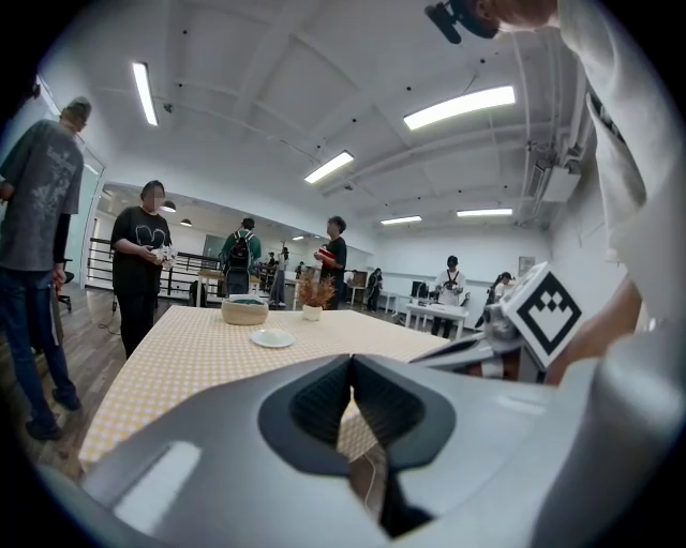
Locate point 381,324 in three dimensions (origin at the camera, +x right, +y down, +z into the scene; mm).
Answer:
(225, 321, 988)

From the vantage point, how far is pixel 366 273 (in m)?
5.67

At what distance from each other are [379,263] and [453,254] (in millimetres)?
2513

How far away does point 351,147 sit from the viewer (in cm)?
268.2

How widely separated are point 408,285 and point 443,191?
297.3 cm

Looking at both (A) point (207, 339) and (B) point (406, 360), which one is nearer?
(A) point (207, 339)

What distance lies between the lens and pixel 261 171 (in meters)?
3.09

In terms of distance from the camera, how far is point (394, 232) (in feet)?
18.38

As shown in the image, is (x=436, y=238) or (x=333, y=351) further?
(x=436, y=238)

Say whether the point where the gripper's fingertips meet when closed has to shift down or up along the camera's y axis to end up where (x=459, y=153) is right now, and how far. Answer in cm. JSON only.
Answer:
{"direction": "up", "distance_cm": 226.0}

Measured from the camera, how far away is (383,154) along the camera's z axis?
2.73 meters

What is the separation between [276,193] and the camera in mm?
3457

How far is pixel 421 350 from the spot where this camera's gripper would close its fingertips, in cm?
64.3

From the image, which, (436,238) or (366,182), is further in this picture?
(436,238)

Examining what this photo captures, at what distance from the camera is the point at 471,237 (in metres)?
3.98

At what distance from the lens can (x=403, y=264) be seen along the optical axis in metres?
5.25

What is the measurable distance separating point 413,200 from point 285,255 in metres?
3.54

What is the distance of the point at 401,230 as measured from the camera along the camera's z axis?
17.882 feet

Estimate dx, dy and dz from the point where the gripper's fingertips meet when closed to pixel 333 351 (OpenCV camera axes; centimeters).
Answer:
(-4.7, 21.1, 41.0)

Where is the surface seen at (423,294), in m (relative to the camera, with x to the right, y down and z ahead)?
(2.179, 0.570, 4.223)

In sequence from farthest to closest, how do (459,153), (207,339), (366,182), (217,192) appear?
1. (366,182)
2. (217,192)
3. (459,153)
4. (207,339)

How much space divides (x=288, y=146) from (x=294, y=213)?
192.2cm

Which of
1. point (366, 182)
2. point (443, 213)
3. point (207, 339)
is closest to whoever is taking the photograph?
point (207, 339)

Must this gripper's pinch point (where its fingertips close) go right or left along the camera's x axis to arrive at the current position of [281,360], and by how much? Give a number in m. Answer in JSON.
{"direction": "left", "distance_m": 0.186}

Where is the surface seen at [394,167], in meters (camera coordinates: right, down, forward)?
(0.965, -2.093, 2.750)

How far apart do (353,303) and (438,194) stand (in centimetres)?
426.2

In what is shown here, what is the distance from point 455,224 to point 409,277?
2172mm
